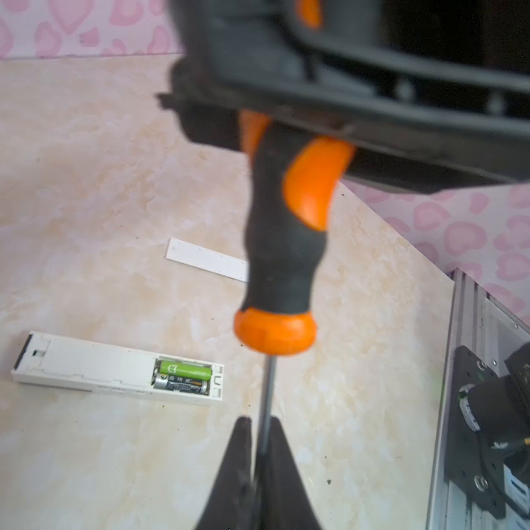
From the camera's view, if the gripper moved a little leftward, would the space between it and the open remote get smaller or larger?
Smaller.
If a tracker's offset is estimated x minus true x (rightward positive), and it put the estimate on the open remote when the truth was the batteries, is the offset negative or positive?
Negative.
If a second camera were placed far out along the first camera's view direction, facing back at it, which object would it see as closer, the open remote or the flat white strip?
The flat white strip.
If they were matching objects, which would take up more pixels in this wrist-camera shot, the open remote or the flat white strip?
The open remote.
If the photo were flipped upside down, which of the open remote or the flat white strip would end up nearer the top edge?
The open remote.
